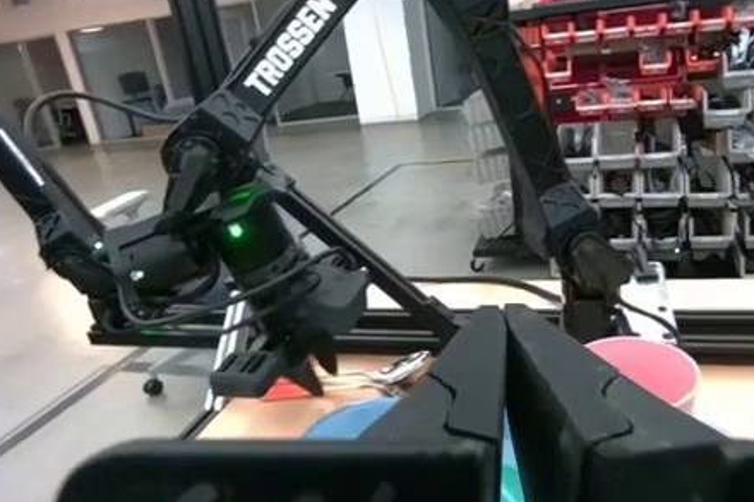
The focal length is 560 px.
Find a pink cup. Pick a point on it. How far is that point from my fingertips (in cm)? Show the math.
Where the fingertips would meet: pixel (497, 325), depth: about 10.9 cm
Pink cup: pixel (650, 362), depth: about 37.4 cm
Forward = object depth - fingertip depth = 37.4 - 10.9 = 26.5 cm
Right of the fingertips: about 12.9 cm
Down from the fingertips: about 7.0 cm
Total distance = sqrt(forward^2 + right^2 + down^2) = sqrt(26.5^2 + 12.9^2 + 7.0^2) = 30.3 cm
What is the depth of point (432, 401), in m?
0.066
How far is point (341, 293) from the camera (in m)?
0.467
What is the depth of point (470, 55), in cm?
45.3
